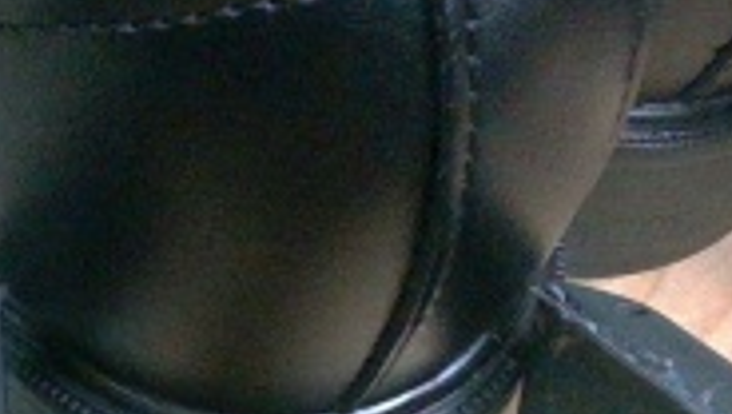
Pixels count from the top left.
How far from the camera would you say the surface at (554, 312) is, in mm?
Estimated at 93 millimeters.

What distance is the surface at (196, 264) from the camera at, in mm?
74 millimeters or so.

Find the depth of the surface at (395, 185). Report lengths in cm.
7.3 centimeters from the camera.

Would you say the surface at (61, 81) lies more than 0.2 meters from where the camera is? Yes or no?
No.

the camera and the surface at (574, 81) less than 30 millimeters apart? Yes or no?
No.

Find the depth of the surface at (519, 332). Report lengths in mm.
The depth is 97 millimeters.

